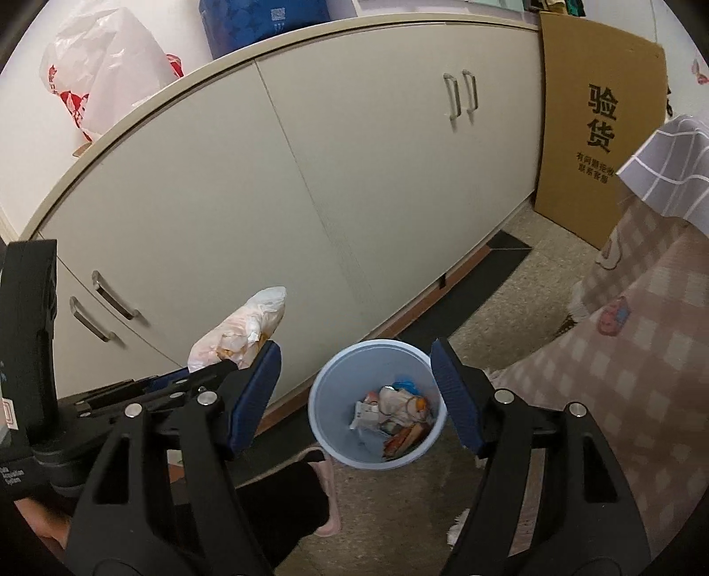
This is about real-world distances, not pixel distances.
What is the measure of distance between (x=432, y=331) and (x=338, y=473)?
1.601 feet

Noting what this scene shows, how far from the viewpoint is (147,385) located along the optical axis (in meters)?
0.134

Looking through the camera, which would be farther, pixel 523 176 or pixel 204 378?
pixel 523 176

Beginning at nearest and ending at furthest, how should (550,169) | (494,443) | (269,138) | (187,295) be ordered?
(494,443)
(269,138)
(187,295)
(550,169)

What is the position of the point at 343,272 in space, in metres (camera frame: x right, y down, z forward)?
(-0.026, -0.005, 0.553)

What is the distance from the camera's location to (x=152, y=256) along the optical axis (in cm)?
30.8

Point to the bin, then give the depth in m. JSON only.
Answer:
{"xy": [325, 385], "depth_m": 0.502}

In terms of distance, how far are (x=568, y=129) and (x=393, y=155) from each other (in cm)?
71.9

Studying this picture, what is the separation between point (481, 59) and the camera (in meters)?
0.424

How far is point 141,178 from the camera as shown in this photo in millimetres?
247

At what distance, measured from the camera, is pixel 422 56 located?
361 millimetres

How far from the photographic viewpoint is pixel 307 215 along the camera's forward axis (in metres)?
0.431

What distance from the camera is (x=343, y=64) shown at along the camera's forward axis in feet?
1.020

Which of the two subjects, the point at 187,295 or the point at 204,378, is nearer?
the point at 204,378

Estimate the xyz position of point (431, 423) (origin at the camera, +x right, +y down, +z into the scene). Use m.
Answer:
(0.176, 0.345, 0.546)

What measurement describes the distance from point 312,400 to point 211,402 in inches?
17.27

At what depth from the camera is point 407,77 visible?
37.6cm

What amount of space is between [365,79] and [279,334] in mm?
504
